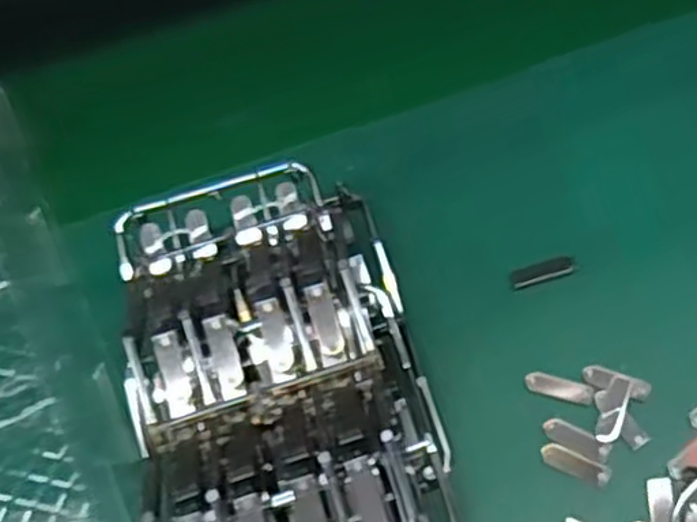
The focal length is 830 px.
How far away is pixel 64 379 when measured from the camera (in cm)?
37.5

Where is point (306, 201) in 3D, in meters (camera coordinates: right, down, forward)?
(-0.015, -0.025, 0.373)

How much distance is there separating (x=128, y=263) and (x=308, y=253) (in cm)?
8.5

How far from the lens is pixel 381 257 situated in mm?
371

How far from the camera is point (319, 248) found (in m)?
0.345

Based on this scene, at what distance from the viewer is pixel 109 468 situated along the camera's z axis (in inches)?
13.46

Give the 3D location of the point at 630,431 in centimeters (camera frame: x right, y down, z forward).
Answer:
(11.1, 6.8, 31.2)

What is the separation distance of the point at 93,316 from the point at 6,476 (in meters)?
0.077

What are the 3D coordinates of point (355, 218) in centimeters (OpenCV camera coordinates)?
(0.6, -2.0, 39.1)

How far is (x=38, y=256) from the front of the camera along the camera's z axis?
432 millimetres

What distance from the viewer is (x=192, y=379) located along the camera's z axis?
33.8 cm

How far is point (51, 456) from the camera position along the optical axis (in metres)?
0.374

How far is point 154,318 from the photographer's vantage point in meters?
0.346

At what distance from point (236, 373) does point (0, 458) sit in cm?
11.2

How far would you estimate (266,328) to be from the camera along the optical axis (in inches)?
13.21
